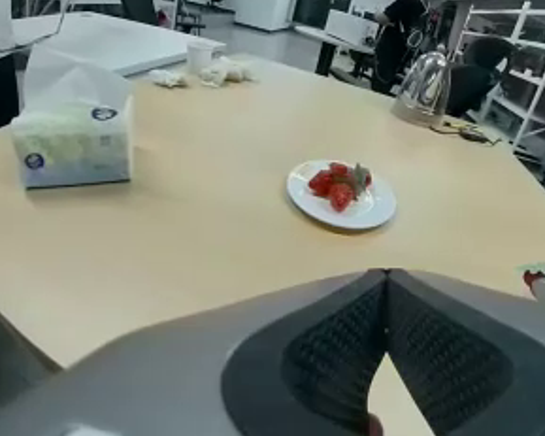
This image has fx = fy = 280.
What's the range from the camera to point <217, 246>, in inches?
The depth is 12.0 in.
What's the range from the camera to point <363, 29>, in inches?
The depth is 78.1 in.
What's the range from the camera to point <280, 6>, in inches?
The depth is 175.7 in.
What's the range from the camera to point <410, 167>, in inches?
The depth is 18.8 in.
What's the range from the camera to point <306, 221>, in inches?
The depth is 13.5 in.
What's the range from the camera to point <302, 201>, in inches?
The depth is 14.0 in.
